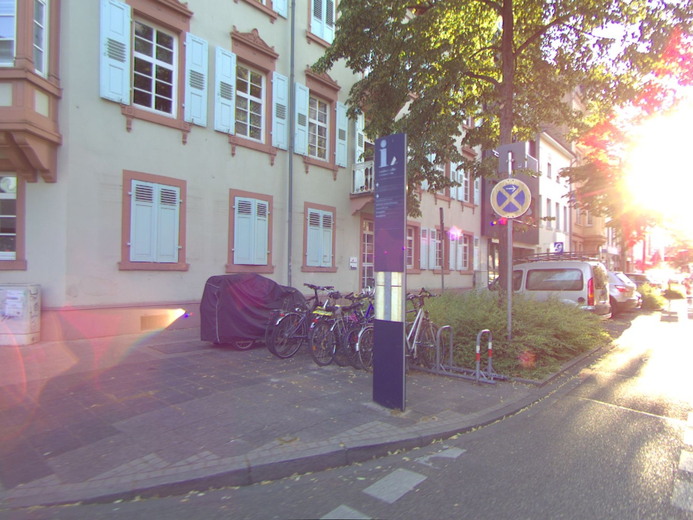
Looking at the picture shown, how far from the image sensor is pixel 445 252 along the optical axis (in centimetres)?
1887

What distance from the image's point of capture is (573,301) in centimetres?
918

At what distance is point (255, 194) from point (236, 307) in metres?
4.45

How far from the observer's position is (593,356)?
773 centimetres

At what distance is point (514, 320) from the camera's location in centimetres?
688

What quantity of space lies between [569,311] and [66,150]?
1026cm

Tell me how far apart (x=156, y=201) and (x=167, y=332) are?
266cm

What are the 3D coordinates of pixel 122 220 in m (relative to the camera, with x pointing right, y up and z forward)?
(-4.50, 0.77, 8.49)

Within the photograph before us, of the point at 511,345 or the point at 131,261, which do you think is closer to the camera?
the point at 511,345

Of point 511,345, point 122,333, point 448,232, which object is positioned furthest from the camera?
point 448,232

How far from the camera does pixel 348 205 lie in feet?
45.3

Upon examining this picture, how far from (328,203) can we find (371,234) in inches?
337

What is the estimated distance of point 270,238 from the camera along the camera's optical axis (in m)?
11.4

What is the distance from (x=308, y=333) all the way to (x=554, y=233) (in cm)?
2903

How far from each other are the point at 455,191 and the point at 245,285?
14143 mm

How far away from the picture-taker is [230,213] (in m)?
10.4

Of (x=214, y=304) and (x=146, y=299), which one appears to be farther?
(x=146, y=299)

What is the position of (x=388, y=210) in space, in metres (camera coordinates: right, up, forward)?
(0.44, 0.50, 4.49)

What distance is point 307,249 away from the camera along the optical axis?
40.7 feet

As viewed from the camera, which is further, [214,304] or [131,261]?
[131,261]

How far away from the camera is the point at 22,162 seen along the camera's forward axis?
7472 mm

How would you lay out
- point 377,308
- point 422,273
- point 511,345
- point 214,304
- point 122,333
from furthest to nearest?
point 422,273
point 122,333
point 214,304
point 511,345
point 377,308

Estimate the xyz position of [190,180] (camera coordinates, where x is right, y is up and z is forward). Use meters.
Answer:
(-3.53, 1.74, 9.58)
